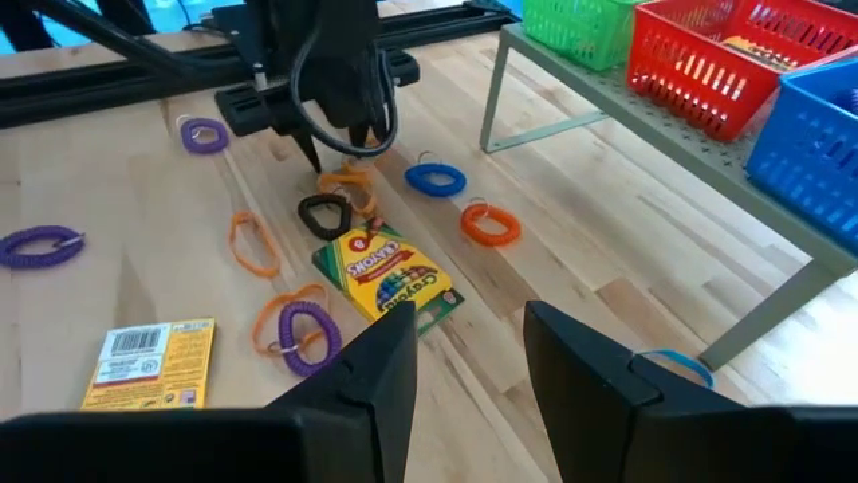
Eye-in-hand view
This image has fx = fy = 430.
<question>Suppose you stand behind the camera facing the same way. Which shoulder, left or right, is the blue basket seen at (802, 163) farther from?</question>
<answer>left</answer>
<question>Of the gripper's right or left sides in the wrist camera view, which one lacks the purple coil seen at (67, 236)?</question>
<answer>right</answer>
